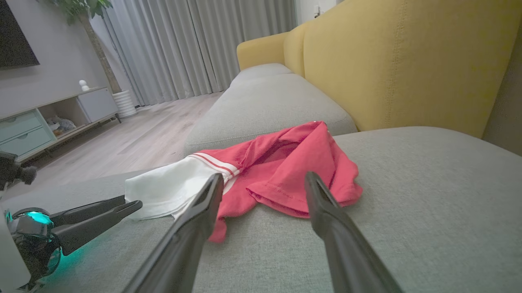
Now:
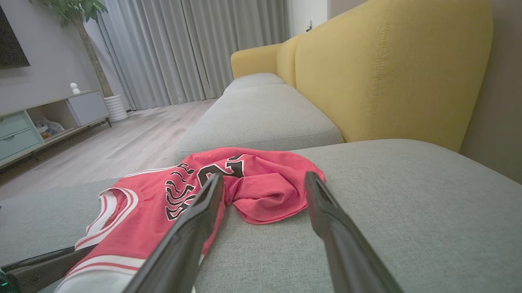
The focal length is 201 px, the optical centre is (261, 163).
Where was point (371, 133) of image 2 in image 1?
[387, 121]
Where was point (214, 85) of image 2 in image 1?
[221, 78]
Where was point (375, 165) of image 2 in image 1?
[396, 154]
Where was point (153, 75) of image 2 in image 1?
[160, 69]
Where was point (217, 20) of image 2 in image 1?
[221, 11]
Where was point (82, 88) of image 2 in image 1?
[91, 85]
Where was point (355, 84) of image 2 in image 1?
[369, 70]
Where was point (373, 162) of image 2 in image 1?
[393, 151]
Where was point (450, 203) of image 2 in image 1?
[481, 193]
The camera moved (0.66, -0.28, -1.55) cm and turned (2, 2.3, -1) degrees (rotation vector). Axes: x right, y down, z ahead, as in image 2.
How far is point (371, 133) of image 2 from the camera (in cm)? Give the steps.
Same point in image 1: (387, 121)
Lens distortion: small
With the camera's turn undone = (387, 121) rotated by (-2, -2.3, 1) degrees = (376, 131)
Parallax in x = 376 - 371 = 5 px, too small to triangulate
Depth by eye ≈ 54.9 cm
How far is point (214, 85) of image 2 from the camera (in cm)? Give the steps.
Same point in image 1: (221, 78)
Lens distortion: small
With the camera's turn undone = (221, 78) rotated by (-2, -2.3, 1) degrees = (215, 85)
Parallax in x = 215 - 214 = 1 px, too small to triangulate
Depth by eye ≈ 338.7 cm
